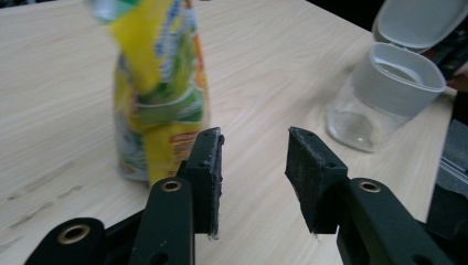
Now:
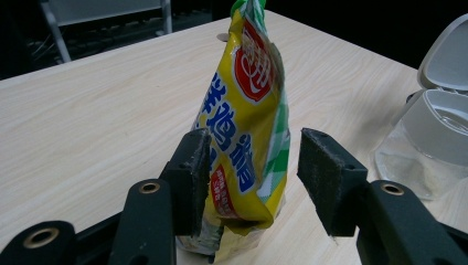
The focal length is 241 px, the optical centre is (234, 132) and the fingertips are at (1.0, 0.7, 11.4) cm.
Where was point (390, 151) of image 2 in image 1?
[341, 108]
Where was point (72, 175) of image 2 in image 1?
[20, 110]
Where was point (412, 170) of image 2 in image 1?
[360, 126]
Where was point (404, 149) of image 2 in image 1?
[353, 104]
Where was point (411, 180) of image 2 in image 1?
[357, 135]
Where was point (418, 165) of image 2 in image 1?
[365, 120]
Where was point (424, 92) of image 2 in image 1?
[372, 45]
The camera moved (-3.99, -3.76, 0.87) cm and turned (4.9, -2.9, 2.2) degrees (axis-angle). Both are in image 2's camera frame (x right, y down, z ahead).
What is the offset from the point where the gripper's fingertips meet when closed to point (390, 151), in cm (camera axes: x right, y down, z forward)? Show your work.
Match in image 1: (341, 108)
Lens distortion: small
Corrected for the turn = (341, 108) rotated by (-4.9, 2.9, -2.2) degrees = (355, 124)
Disparity in x = 355 - 390 = -35 px
Pixels from centre = 355 - 234 = 121 px
Depth = (focal length * move right - pixels from centre * move ahead) / disparity = (241 * (-3.99) - 121 * 0.87) / (-35) = (-961.59 - 105.27) / (-35) = -1066.86 / (-35) = 30.5 cm
Right of the camera: about 19.9 cm
Down from the camera: about 2.5 cm
From the fingertips = (right, down, depth) - fingertips = (19.9, 2.5, 30.5) - (1.0, 0.7, 11.4) = (18.9, 1.8, 19.1) cm
Is that point where the fingertips would close? no
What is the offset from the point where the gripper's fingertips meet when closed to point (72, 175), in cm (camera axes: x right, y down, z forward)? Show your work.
Match in image 1: (20, 110)
Lens distortion: small
Corrected for the turn = (20, 110) rotated by (-4.9, 2.9, -2.2) degrees = (41, 139)
Disparity in y = 139 - 175 = -36 px
Pixels from centre = 139 - 132 = 7 px
Depth = (focal length * move down - pixels from centre * move ahead) / disparity = (241 * (-3.76) - 7 * 0.87) / (-36) = (-906.16 - 6.09) / (-36) = -912.25 / (-36) = 25.3 cm
Right of the camera: about -17.2 cm
Down from the camera: about 4.5 cm
From the fingertips = (right, down, depth) - fingertips = (-17.2, 4.5, 25.3) - (1.0, 0.7, 11.4) = (-18.2, 3.8, 13.9) cm
Is that point where the fingertips would close? no
